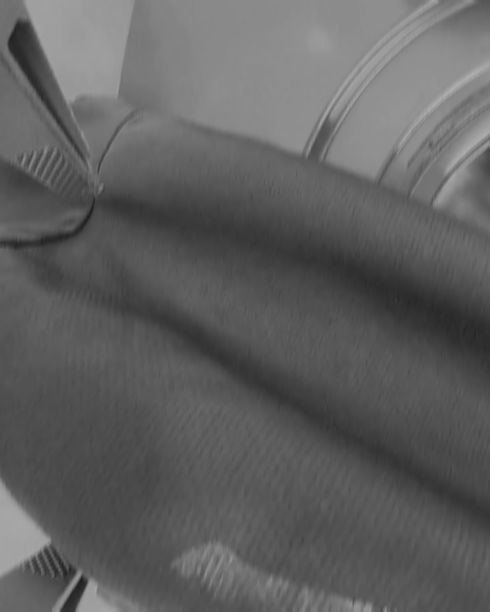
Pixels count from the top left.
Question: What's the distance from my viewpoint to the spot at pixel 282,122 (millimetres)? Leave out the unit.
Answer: 249

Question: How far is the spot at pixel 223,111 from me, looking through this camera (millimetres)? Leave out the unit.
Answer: 275

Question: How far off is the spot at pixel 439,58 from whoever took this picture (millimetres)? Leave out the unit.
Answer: 186

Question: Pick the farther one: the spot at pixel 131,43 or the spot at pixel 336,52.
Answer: spot at pixel 131,43

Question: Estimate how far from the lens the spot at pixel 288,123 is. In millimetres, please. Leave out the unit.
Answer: 246

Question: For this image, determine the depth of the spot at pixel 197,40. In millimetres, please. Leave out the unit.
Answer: 274

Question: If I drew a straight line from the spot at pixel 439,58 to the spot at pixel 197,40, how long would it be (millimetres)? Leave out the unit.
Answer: 198

